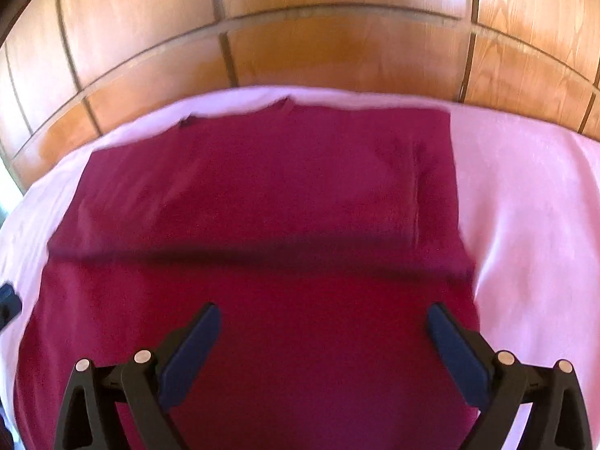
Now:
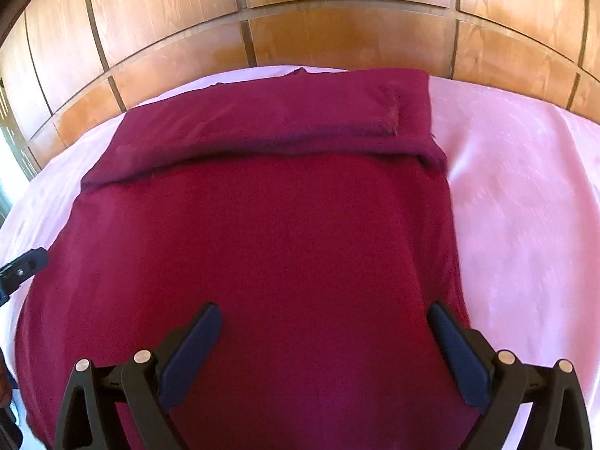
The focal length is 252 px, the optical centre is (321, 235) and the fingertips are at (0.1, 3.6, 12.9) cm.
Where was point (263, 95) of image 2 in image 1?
[241, 149]
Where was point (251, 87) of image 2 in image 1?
[226, 131]
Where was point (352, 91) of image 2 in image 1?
[356, 147]
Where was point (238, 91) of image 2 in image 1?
[209, 138]
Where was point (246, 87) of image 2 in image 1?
[220, 130]
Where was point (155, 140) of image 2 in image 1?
[114, 211]
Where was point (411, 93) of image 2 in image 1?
[432, 149]
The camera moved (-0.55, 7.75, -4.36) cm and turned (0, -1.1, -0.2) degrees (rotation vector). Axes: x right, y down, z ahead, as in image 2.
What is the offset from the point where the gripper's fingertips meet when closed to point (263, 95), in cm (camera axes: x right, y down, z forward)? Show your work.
Match in image 1: (241, 149)
Lens distortion: too large to triangulate
Depth by eye ≈ 21.1 cm
Right of the camera ≈ -5.5 cm
Down from the camera ≈ -13.4 cm
Offset = (right, down, depth) - fingertips = (-5.5, -13.4, 21.1) - (0.1, 3.6, 12.9) = (-5.6, -17.0, 8.2) cm
Would closing now pinch that exact spot? no
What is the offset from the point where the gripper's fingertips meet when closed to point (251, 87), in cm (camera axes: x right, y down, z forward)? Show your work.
Match in image 1: (226, 131)
Lens distortion: too large to triangulate
Depth by eye ≈ 22.4 cm
Right of the camera ≈ -7.4 cm
Down from the camera ≈ -15.5 cm
Offset = (right, down, depth) - fingertips = (-7.4, -15.5, 22.4) - (0.1, 3.6, 12.9) = (-7.5, -19.1, 9.5) cm
Would closing now pinch that exact spot? no
